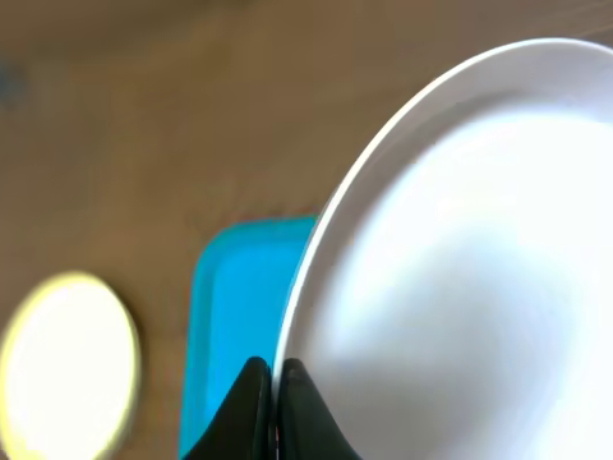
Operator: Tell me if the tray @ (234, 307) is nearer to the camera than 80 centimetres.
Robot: yes
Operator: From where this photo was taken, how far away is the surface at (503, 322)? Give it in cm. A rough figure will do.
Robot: The camera is 14 centimetres from the surface at (503, 322).
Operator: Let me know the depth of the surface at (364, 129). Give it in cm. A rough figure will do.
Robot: Looks like 36 centimetres.
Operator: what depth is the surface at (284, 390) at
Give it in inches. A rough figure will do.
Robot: Looks like 3 inches.
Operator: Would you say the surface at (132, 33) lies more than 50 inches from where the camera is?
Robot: no
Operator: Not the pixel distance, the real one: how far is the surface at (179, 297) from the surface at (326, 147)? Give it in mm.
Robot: Looks like 195 millimetres.
